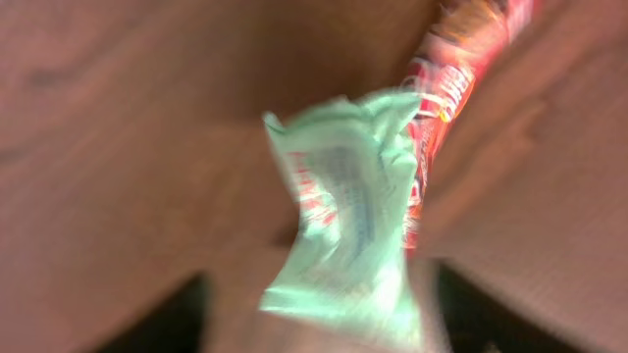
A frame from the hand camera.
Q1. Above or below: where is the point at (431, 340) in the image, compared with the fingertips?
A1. below

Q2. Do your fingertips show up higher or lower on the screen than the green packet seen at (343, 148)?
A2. lower

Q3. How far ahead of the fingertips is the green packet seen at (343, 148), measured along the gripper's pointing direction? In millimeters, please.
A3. 59

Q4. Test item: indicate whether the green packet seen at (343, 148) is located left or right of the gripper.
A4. right

